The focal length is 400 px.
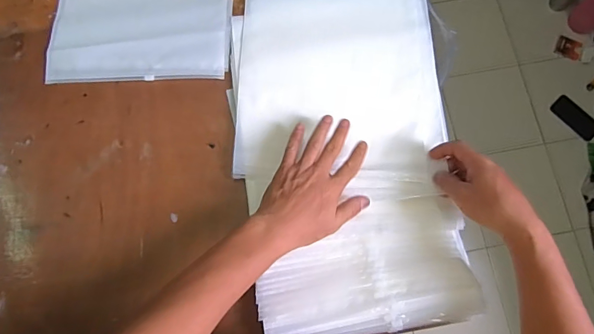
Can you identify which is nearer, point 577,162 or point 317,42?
point 317,42

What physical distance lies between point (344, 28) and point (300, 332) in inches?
16.24

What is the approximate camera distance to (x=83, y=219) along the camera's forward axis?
1.724 feet

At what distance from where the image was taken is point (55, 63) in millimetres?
562

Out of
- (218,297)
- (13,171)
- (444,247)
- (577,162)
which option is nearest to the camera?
(218,297)

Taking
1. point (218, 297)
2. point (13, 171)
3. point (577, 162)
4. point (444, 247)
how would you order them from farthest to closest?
point (577, 162), point (13, 171), point (444, 247), point (218, 297)

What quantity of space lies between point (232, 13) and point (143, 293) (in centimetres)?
39.9

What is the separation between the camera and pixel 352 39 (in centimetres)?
57.8

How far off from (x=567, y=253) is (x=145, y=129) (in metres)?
1.456

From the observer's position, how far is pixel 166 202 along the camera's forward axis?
0.530 meters

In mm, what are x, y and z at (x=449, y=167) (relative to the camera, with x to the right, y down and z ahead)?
(194, 0, 510)

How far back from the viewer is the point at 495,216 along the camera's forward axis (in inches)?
16.83

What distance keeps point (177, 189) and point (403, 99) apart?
0.329m

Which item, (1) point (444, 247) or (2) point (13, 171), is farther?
(2) point (13, 171)

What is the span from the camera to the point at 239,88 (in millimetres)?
549

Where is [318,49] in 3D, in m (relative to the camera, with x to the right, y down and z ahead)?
(0.032, -0.170, 0.573)

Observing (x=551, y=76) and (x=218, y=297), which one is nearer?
(x=218, y=297)

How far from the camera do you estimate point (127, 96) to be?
55.1cm

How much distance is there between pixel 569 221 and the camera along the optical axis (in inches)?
54.32

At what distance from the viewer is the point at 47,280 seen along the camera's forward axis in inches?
20.05

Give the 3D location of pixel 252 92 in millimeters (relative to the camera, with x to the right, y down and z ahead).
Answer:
(-61, -104, 549)

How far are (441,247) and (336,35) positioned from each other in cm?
32.4

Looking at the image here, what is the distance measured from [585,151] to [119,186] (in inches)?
60.06
